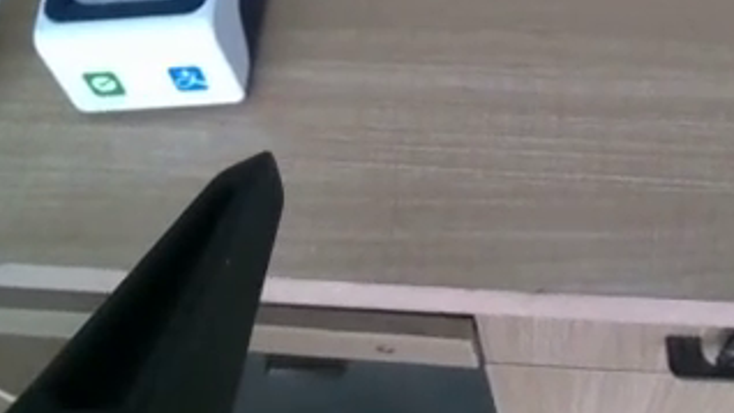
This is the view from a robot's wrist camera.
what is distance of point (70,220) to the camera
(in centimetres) 40.6cm
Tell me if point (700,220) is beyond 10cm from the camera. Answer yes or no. yes
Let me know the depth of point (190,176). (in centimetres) 41.0cm
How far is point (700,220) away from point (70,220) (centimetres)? 31.0cm
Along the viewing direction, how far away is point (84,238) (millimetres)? 399mm
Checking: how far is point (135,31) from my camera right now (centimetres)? 40.5cm
